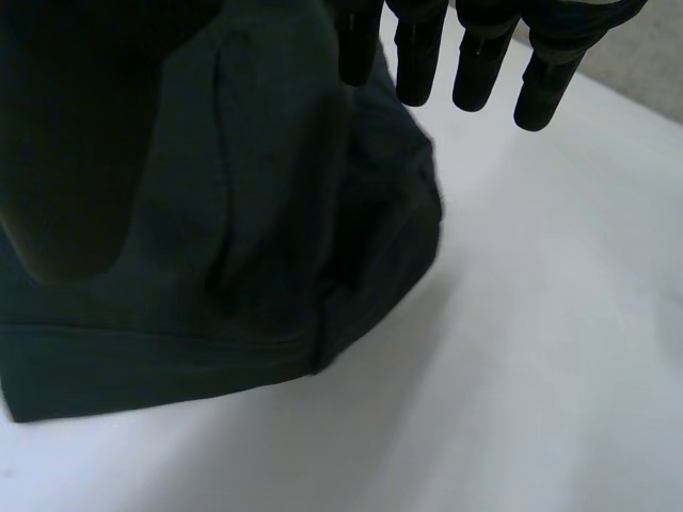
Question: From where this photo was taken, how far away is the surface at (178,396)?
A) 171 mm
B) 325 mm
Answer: A)

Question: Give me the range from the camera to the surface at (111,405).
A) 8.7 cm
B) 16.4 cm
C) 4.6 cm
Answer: B)

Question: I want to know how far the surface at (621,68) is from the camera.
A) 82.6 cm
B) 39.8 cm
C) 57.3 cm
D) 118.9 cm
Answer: C)

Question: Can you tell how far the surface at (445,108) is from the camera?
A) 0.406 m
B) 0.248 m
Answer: A)

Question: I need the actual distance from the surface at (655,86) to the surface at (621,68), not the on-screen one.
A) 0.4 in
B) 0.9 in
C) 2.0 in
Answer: C)

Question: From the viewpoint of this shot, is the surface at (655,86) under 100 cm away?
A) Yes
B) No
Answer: A)

